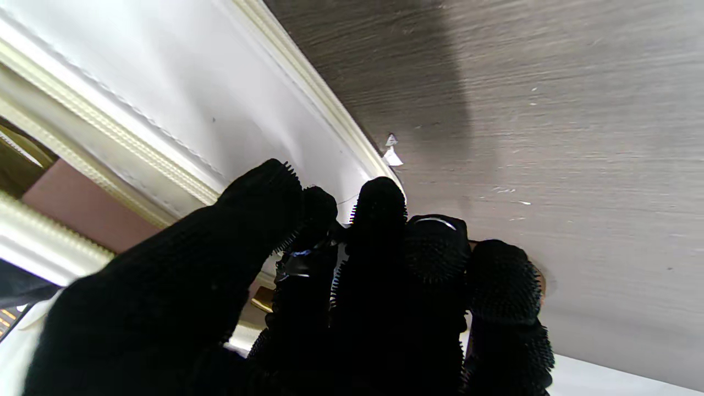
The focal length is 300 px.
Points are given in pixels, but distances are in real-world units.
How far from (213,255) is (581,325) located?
0.338m

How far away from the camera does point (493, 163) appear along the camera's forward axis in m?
0.145

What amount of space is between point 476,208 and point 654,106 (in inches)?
3.69

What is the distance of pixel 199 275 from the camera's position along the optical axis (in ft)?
0.205

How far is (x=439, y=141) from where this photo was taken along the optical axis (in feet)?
0.478

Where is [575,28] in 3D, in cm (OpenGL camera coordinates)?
(6.8, 5.3, -8.7)

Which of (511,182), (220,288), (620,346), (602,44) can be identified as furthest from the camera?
(620,346)

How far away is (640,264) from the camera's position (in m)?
0.166

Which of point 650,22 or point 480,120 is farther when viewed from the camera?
point 480,120

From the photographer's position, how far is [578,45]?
9.0 cm

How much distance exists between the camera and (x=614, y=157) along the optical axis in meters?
0.117

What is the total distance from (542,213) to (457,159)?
0.189ft

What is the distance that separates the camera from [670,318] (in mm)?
204

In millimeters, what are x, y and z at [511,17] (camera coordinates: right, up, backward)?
(51, 58, -90)

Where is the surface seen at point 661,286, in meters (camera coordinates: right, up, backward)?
(0.190, -0.046, -0.176)

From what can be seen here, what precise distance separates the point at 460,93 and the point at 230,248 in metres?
0.104

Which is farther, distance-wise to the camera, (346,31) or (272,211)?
(346,31)

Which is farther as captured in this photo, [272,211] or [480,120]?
[480,120]

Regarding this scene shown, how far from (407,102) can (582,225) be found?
0.380 ft

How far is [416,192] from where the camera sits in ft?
0.628

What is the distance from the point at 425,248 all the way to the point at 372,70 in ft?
0.262

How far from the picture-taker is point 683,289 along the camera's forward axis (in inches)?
6.73

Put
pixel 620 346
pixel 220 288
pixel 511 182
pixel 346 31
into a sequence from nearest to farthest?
pixel 220 288 → pixel 346 31 → pixel 511 182 → pixel 620 346
